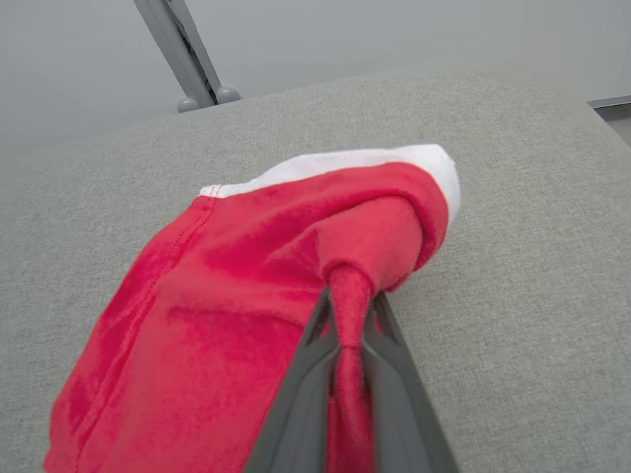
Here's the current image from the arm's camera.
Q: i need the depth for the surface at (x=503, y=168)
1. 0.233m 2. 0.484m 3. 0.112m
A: 1.
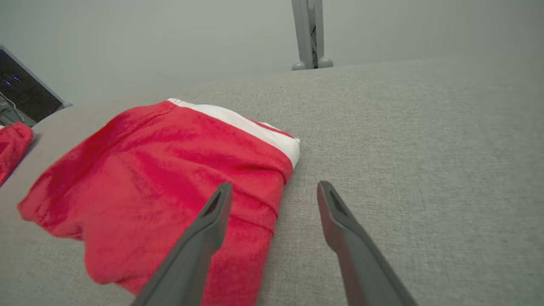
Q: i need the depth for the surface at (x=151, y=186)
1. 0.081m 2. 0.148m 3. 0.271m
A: 2.
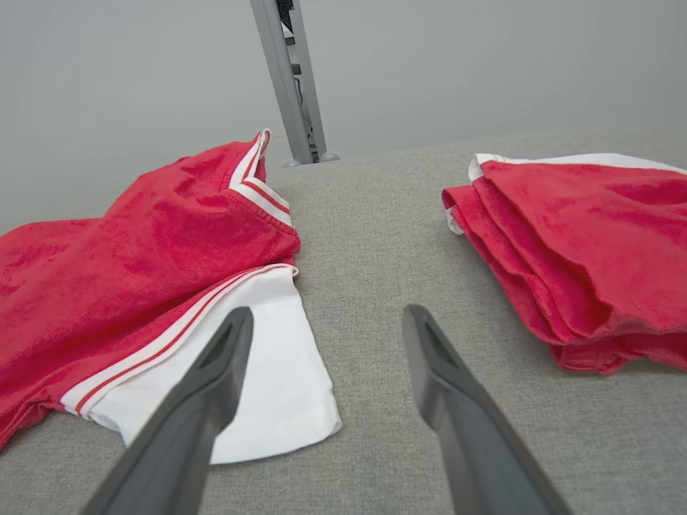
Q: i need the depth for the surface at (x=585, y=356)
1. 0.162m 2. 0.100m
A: 1.
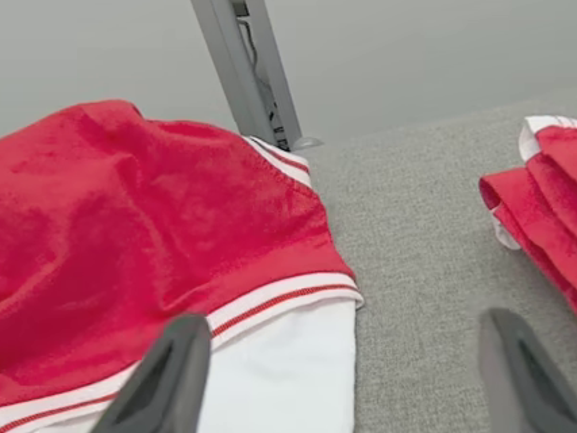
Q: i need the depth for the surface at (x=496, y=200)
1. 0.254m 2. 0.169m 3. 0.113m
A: 1.
